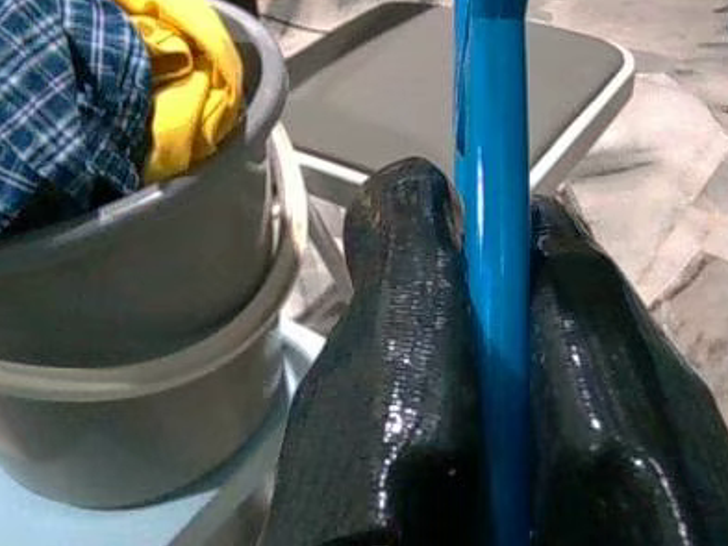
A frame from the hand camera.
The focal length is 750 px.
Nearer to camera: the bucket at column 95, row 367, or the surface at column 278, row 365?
bucket at column 95, row 367

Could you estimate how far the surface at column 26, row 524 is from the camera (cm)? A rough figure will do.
63

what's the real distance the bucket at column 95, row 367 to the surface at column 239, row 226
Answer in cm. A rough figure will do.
12

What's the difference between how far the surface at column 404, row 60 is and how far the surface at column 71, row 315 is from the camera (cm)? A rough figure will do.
47

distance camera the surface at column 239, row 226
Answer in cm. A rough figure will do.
47

